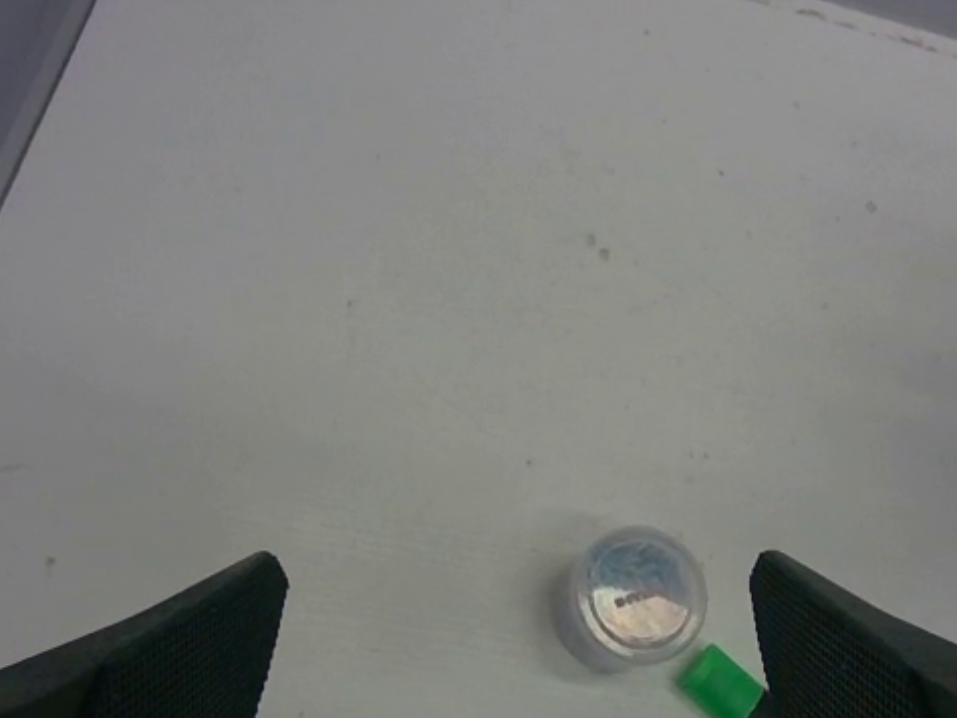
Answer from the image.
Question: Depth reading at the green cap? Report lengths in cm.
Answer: 36.4

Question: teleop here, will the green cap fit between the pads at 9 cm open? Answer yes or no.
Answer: Yes

